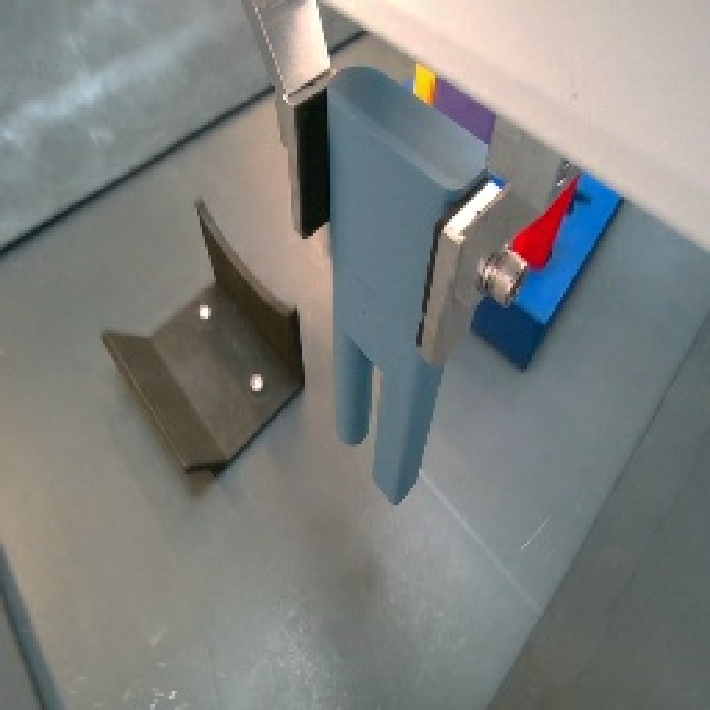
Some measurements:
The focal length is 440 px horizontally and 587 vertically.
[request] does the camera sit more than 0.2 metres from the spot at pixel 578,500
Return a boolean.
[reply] true
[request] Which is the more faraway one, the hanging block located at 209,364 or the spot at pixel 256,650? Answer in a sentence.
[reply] Of the pair the hanging block located at 209,364 and the spot at pixel 256,650, the one farther out is the hanging block located at 209,364.
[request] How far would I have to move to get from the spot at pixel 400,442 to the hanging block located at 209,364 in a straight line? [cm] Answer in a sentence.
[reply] Taking depth into account, the spot at pixel 400,442 and the hanging block located at 209,364 are 22.0 centimetres apart.
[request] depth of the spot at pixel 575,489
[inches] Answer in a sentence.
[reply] The range from the camera to the spot at pixel 575,489 is 12.6 inches.
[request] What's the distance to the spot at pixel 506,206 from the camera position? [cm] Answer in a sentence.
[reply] Measured from the camera, the spot at pixel 506,206 is 10.0 centimetres away.
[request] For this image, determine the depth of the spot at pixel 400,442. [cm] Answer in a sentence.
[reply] The spot at pixel 400,442 sits 18.9 centimetres from the camera.
